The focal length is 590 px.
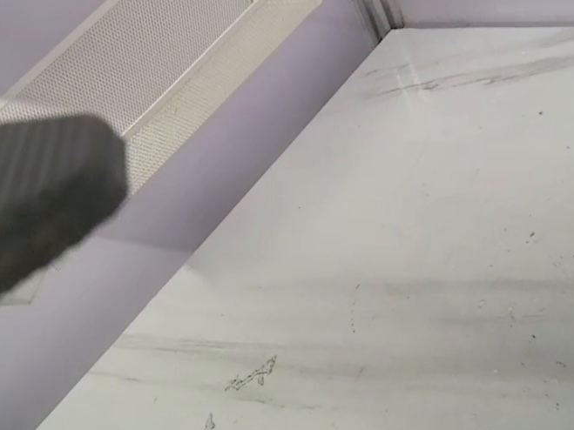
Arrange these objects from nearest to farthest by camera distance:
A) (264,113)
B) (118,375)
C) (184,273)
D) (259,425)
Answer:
(259,425) < (118,375) < (184,273) < (264,113)

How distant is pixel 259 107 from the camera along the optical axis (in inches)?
26.73

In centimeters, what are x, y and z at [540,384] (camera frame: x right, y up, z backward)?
(14.5, -9.3, -35.8)

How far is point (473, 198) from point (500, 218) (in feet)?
0.104

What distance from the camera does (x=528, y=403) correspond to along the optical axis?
1.158 feet

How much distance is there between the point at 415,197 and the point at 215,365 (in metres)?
0.216

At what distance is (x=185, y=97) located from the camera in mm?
446

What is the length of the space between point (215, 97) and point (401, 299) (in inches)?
8.29

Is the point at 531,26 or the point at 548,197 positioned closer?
the point at 548,197

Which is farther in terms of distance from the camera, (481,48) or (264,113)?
(264,113)

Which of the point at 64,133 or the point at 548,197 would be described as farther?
the point at 548,197

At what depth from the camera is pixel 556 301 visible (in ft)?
1.276

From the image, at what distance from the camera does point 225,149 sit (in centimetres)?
65.9

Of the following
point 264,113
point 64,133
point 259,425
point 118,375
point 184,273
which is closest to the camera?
point 64,133

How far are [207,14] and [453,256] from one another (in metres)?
0.318

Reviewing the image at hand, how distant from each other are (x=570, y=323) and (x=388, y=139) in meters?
0.257

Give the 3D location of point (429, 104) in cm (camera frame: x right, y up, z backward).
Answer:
(13.5, 10.1, -59.1)

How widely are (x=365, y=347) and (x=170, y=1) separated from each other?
0.345 metres

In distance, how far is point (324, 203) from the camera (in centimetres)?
56.2

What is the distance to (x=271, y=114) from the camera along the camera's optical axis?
0.691 meters

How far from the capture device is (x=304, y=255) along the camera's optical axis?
1.729 feet

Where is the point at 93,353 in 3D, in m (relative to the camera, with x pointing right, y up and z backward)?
(-0.208, -0.139, -0.605)

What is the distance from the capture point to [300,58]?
2.301ft
